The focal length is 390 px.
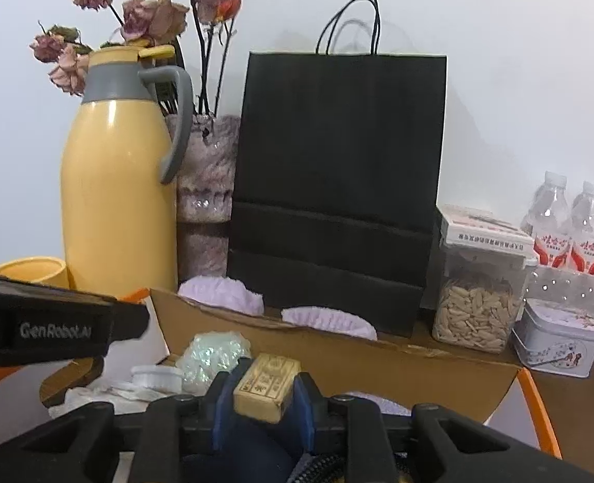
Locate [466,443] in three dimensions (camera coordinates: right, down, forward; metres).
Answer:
(0.040, 0.044, 0.073)

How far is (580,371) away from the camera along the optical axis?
357mm

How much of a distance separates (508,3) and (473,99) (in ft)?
0.561

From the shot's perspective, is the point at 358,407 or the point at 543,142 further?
the point at 543,142

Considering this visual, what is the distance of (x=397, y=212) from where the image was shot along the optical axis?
1.396ft

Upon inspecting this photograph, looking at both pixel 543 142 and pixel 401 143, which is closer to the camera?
pixel 401 143

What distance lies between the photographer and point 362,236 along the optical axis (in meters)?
0.447

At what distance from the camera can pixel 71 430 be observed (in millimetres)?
69

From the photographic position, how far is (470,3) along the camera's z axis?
1.435 ft

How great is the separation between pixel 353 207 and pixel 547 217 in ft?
0.872

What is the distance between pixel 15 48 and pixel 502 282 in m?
1.189

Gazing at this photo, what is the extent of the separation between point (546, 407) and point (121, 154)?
19.98 inches

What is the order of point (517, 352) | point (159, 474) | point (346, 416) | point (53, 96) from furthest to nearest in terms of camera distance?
1. point (53, 96)
2. point (517, 352)
3. point (346, 416)
4. point (159, 474)

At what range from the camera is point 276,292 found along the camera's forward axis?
1.631ft

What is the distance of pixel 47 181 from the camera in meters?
0.773

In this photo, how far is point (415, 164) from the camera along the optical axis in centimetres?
40.7

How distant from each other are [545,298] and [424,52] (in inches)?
14.61

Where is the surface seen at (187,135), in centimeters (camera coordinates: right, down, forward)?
(-11.0, -11.1, 37.7)

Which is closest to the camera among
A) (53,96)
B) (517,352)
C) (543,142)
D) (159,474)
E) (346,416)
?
(159,474)

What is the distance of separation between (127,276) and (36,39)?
44.2 centimetres

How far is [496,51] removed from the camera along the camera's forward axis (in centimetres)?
44.4

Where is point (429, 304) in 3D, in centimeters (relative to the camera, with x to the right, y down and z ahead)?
(16.8, 7.5, 46.3)

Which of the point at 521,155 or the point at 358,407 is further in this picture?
the point at 521,155
